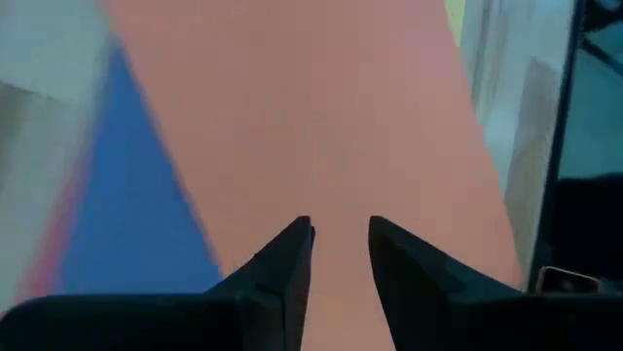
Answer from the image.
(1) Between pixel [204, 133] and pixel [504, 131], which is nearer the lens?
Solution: pixel [204, 133]
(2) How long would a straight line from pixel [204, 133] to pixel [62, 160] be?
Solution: Close to 67 millimetres.
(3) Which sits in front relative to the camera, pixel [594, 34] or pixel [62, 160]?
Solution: Pixel [62, 160] is closest.
